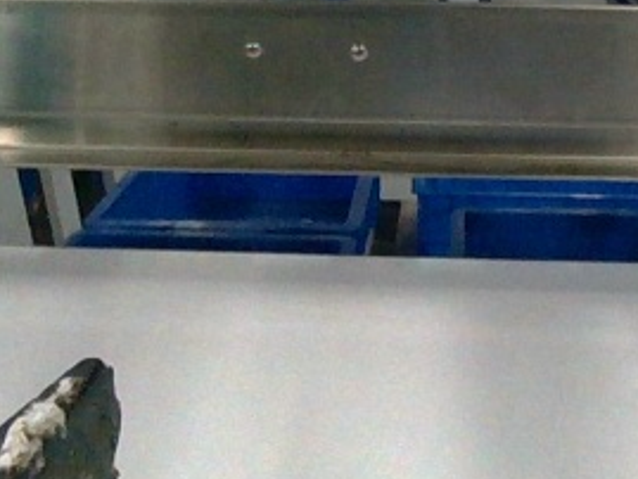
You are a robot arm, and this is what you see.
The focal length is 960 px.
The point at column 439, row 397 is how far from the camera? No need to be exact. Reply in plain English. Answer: The depth is 501 mm.
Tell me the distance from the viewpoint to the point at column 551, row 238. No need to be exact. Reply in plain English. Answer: That's 1197 mm.
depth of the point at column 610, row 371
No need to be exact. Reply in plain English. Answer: Close to 511 mm.
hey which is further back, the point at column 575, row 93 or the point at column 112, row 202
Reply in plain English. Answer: Probably the point at column 112, row 202.
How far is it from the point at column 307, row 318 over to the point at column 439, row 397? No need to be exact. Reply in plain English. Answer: They're about 98 mm apart.
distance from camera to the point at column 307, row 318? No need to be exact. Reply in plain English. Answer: 560 mm, roughly.
